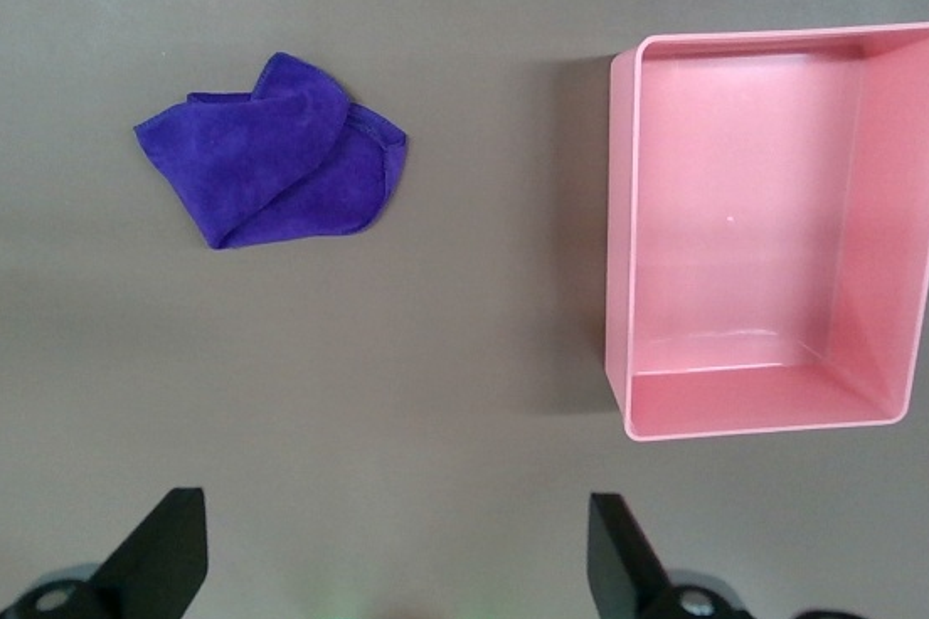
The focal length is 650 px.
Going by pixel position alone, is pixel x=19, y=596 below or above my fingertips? below
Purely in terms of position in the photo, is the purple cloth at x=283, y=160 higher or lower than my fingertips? higher
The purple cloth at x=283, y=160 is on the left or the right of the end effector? left
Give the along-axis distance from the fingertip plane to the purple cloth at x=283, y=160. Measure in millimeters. approximately 385 mm
